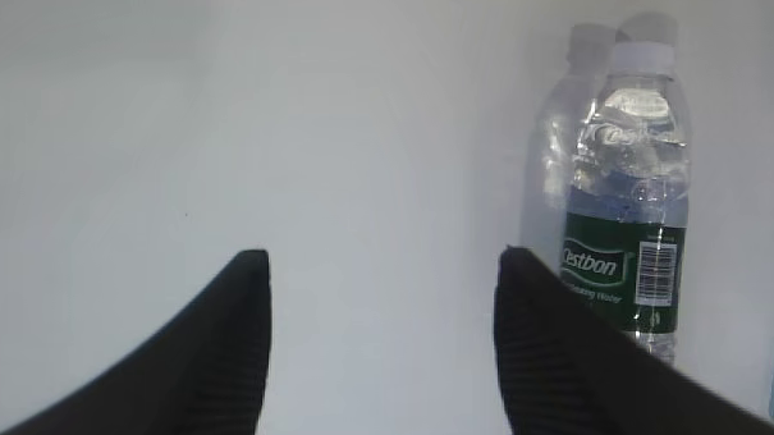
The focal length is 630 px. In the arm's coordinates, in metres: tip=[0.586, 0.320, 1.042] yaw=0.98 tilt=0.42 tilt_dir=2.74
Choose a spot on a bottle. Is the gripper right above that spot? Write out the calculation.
Bottle: pixel (627, 216)
Spot straight below the gripper: (412, 200)
Error right in the picture: about 0.109 m
Error up in the picture: about -0.003 m
Picture right, in the arm's axes = (cos(yaw), sin(yaw)) = (cos(0.98), sin(0.98)) = (0.557, 0.830)
Picture up, in the arm's axes = (-sin(yaw), cos(yaw)) = (-0.830, 0.557)
Move = error right * picture right + error up * picture up = 0.109 * (0.557, 0.830) + (-0.003) * (-0.830, 0.557) = (0.063, 0.089) m
New position = tip + move = (0.586, 0.320) + (0.063, 0.089) = (0.649, 0.409) m
Length of the move = sqrt(0.063^2 + 0.089^2) = 0.109 m
Lined up (within 0.02 m)? 0.109 >= 0.02, so no
